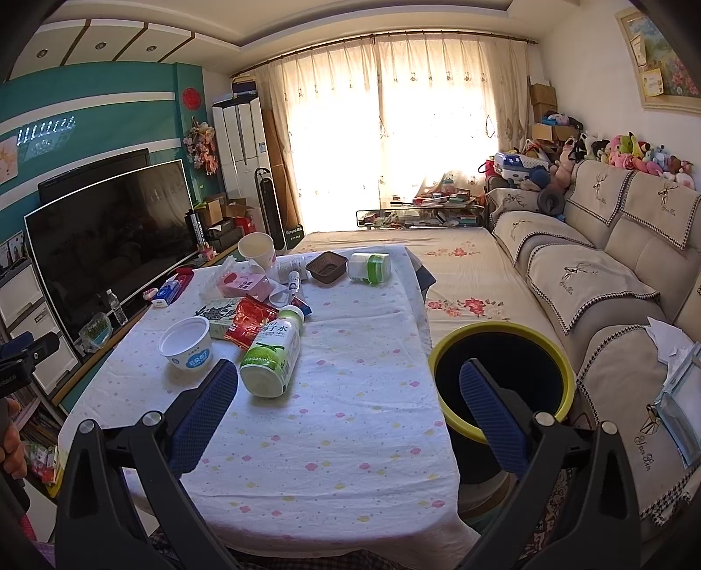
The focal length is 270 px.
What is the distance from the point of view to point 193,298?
56.0 cm

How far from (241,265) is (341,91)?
2.650m

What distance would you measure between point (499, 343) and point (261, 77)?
11.358 ft

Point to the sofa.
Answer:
(613, 272)

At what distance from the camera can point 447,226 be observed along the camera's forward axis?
241.5cm

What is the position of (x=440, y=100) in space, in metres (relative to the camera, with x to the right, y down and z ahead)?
(0.951, -1.915, 2.160)

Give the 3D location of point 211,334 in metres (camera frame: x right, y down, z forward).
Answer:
(-0.229, 0.080, 0.407)

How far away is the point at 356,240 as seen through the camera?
95.87 inches

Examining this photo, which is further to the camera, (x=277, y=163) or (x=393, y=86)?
(x=277, y=163)

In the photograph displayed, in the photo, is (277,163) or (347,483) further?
(277,163)

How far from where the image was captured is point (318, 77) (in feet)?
7.474

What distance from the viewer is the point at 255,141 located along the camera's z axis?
7.830ft

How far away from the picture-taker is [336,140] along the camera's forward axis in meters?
2.640

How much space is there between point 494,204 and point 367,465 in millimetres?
2387

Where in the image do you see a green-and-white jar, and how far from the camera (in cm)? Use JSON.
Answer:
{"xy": [369, 268], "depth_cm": 49.2}

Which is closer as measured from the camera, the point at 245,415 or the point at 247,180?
the point at 245,415

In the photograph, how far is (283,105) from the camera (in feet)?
8.199

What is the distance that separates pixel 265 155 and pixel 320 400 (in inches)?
109.93

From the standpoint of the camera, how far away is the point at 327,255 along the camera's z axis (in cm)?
57.0
